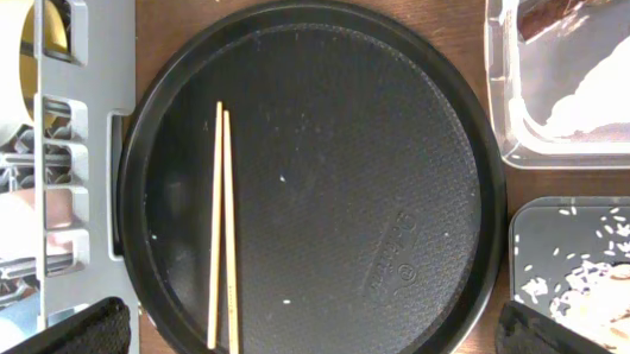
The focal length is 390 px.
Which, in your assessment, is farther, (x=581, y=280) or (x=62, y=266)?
(x=62, y=266)

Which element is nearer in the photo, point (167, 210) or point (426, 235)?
point (426, 235)

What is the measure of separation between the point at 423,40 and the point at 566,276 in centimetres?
20.5

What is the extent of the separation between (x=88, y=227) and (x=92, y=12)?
206 millimetres

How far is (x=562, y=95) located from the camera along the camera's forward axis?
277 millimetres

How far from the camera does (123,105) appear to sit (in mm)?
397

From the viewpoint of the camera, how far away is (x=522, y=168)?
0.963 feet

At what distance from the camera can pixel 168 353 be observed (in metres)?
0.399

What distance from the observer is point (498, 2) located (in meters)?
0.298

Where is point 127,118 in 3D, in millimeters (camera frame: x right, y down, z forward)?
(-198, -62, 406)

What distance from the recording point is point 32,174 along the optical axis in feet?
1.485

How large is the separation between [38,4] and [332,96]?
261 mm

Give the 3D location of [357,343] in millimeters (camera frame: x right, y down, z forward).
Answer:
(36, 144, 331)

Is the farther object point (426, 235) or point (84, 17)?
point (84, 17)

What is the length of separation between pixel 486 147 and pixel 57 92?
0.360m

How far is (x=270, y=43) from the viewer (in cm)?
36.1

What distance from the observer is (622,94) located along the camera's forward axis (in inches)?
10.03

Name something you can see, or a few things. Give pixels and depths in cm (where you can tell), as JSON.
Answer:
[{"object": "flat black tray", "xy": [524, 233], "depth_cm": 29.3}, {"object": "clear tub", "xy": [502, 73]}, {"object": "round black tray", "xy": [348, 107], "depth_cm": 33.6}]
